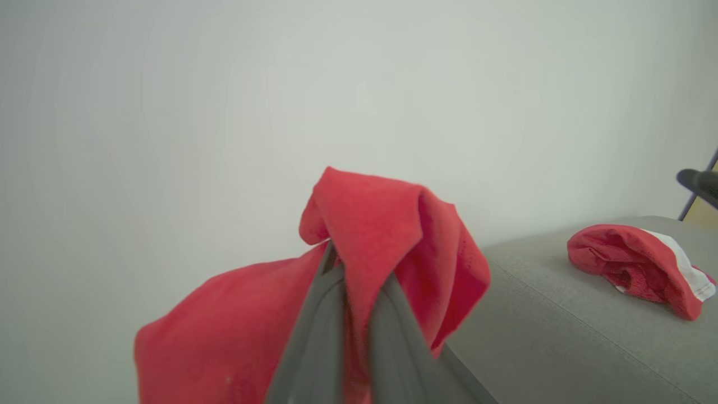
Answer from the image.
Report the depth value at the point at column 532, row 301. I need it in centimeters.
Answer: About 44.4 centimeters
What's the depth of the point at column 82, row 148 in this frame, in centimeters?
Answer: About 27.6 centimeters
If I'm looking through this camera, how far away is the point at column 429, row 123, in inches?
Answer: About 17.8 inches
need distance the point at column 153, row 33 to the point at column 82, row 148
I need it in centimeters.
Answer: About 14.3 centimeters
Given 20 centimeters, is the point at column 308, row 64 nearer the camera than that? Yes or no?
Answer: No
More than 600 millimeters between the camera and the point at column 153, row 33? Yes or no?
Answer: No
